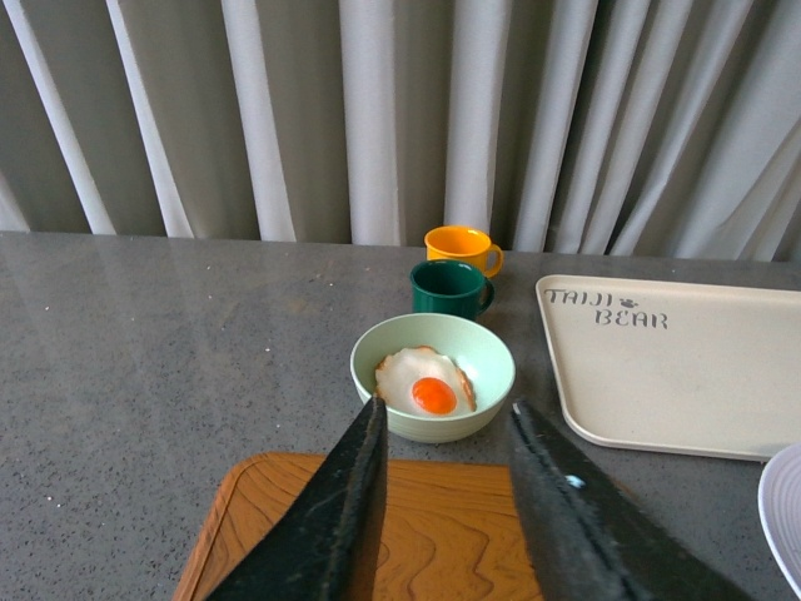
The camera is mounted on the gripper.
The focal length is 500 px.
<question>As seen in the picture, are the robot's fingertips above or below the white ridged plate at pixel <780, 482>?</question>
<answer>Above.</answer>
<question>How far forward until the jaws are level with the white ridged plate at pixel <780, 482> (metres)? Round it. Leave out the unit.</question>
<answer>0.15</answer>
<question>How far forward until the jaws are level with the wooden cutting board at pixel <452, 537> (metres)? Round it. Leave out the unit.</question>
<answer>0.12</answer>
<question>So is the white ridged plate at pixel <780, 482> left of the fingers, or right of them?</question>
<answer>right</answer>
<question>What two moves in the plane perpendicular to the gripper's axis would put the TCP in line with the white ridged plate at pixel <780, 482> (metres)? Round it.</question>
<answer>right: 0.25, then down: 0.20</answer>
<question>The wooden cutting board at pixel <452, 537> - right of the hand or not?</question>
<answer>Yes.</answer>
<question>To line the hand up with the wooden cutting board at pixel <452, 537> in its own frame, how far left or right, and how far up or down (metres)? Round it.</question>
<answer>right: 0.02, then down: 0.21</answer>
